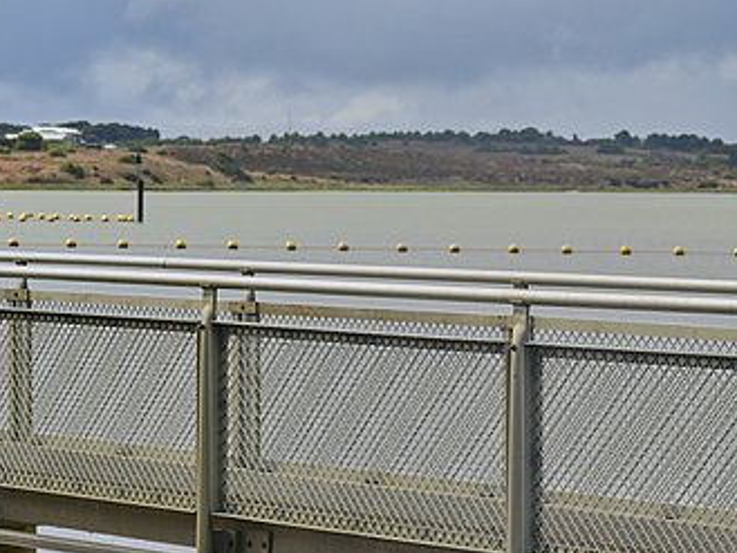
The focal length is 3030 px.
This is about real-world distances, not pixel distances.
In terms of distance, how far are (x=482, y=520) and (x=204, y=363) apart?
5.76 feet

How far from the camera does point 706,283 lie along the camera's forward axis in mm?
12539

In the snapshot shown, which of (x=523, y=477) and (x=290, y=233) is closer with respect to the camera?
(x=523, y=477)

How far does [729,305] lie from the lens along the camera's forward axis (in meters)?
10.8

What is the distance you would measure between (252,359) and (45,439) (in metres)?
1.61

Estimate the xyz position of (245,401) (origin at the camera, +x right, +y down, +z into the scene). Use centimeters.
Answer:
(-51, 52, 1255)

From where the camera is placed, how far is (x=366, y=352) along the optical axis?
1199cm

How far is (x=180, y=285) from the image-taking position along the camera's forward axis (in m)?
13.1

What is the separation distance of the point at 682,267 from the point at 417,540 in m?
41.0

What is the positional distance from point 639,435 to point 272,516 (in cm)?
203

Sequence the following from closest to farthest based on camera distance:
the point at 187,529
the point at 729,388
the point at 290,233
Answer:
the point at 729,388 → the point at 187,529 → the point at 290,233

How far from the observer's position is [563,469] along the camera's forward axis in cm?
1110

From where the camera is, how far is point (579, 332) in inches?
438

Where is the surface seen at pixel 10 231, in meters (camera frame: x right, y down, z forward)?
(-9.08, -1.13, 77.22)

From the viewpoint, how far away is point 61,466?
13.6 m

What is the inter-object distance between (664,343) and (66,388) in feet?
11.8

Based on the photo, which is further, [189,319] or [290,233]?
[290,233]

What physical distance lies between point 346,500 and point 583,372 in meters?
1.39

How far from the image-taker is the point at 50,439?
1374 cm

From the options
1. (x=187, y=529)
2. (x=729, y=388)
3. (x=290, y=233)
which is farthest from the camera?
(x=290, y=233)

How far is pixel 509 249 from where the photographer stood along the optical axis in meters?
61.9

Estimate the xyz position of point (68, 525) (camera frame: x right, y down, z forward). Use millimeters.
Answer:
(-1345, 1116, 13633)

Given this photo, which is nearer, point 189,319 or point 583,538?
point 583,538
